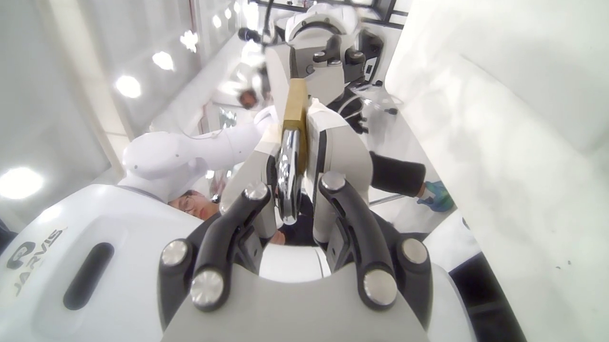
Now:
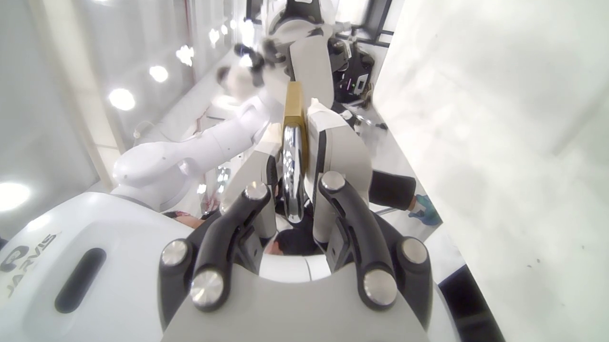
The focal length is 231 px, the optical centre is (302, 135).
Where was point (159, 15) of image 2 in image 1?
[162, 0]
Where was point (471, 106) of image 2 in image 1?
[498, 93]
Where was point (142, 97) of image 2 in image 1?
[149, 84]
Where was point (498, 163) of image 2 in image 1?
[528, 156]
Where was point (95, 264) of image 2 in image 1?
[103, 259]
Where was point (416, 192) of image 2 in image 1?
[426, 179]
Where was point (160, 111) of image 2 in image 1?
[167, 98]
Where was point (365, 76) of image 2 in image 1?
[373, 60]
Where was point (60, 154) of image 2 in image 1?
[71, 142]
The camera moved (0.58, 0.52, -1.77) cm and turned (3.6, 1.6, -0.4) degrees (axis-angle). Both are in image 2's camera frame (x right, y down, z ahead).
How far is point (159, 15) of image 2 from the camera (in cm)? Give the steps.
Same point in image 1: (162, 0)
Lens distortion: too large to triangulate
Depth ≈ 427.5 cm
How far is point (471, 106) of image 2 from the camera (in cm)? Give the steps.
Same point in image 1: (498, 93)
Lens distortion: too large to triangulate
Depth ≈ 25.5 cm
